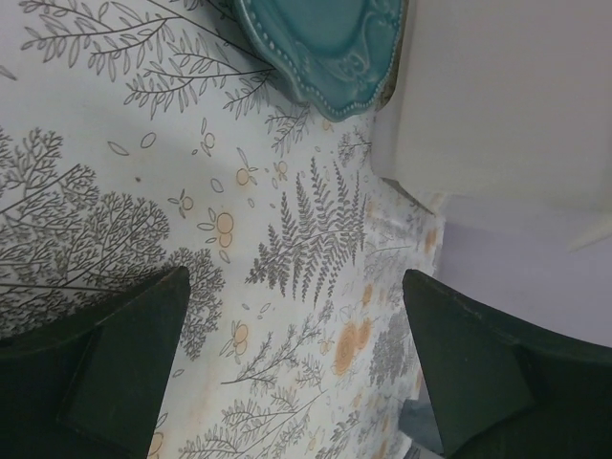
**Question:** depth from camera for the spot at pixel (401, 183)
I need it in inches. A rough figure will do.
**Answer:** About 12 in.

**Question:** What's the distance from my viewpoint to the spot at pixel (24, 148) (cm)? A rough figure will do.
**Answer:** About 10 cm.

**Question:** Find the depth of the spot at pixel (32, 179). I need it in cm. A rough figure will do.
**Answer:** About 10 cm.

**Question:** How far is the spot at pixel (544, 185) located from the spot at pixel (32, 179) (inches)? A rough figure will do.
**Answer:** About 11 in.

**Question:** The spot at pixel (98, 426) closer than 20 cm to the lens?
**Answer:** Yes.

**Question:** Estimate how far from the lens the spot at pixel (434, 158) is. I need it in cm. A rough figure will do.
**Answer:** About 28 cm.

